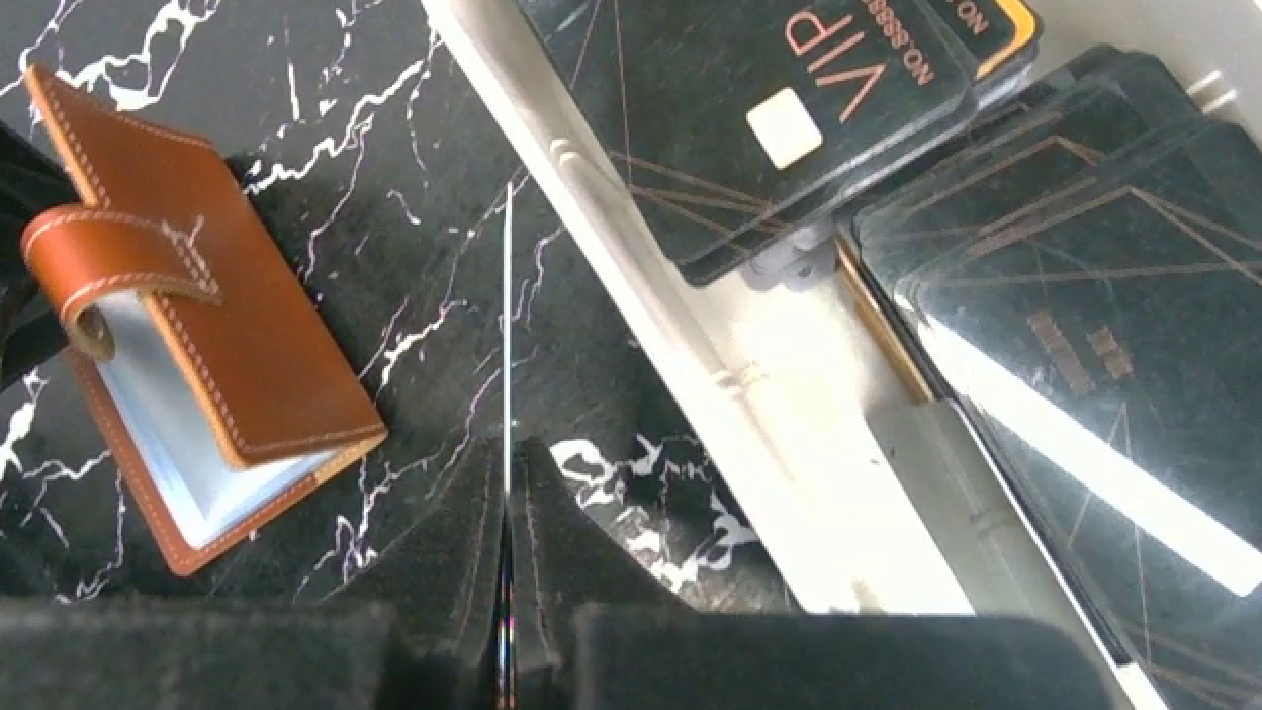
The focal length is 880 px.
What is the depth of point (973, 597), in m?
0.19
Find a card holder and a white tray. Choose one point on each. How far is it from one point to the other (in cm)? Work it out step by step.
Card holder: at (229, 401), depth ~ 18.6 cm
White tray: at (753, 355), depth ~ 21.3 cm
Offset in the image plane ~ 11.9 cm
Depth offset = 21.3 - 18.6 = 2.7 cm
Total distance = sqrt(offset in the image plane**2 + depth offset**2) = sqrt(11.9**2 + 2.7**2) = 12.2 cm
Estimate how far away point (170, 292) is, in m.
0.19
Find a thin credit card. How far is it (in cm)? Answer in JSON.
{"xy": [759, 61], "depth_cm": 14.6}
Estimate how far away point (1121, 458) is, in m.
0.14
